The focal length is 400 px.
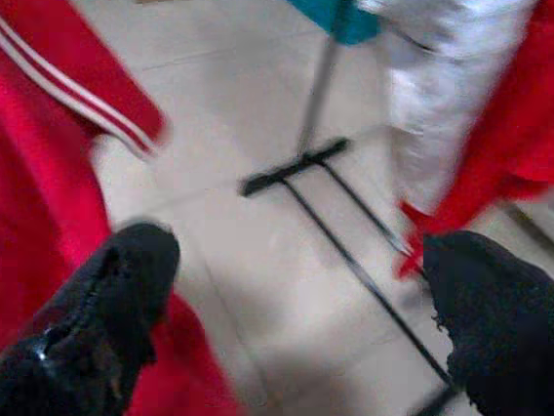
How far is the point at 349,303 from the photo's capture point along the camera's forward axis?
35.85 inches

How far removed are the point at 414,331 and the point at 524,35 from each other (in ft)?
2.14

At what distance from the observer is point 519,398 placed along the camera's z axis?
66 mm

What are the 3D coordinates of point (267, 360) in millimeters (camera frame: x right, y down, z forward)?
(-20, 314, 813)

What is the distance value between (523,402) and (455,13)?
1.585 feet

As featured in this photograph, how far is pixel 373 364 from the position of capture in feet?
2.79

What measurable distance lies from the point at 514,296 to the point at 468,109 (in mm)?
509

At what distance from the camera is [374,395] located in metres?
0.82

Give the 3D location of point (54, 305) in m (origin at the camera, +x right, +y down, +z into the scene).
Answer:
(-0.036, 0.016, 0.063)

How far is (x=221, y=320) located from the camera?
0.85 meters

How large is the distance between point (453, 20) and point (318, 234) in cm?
61.8

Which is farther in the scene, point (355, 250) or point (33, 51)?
point (355, 250)

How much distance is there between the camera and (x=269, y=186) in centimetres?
105.6

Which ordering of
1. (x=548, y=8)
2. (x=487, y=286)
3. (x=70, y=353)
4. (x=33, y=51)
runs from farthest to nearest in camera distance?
(x=548, y=8)
(x=33, y=51)
(x=487, y=286)
(x=70, y=353)

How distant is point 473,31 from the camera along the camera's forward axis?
439 millimetres

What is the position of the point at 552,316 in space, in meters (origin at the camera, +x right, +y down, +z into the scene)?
(0.047, 0.018, 0.068)

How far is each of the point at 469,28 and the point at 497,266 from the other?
0.45 meters

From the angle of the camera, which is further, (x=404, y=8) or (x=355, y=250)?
(x=355, y=250)

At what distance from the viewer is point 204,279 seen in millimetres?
885

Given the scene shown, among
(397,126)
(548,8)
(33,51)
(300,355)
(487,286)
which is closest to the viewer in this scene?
(487,286)

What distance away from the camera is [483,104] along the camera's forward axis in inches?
20.70

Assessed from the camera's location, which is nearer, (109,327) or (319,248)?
(109,327)

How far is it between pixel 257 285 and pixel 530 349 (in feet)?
2.77
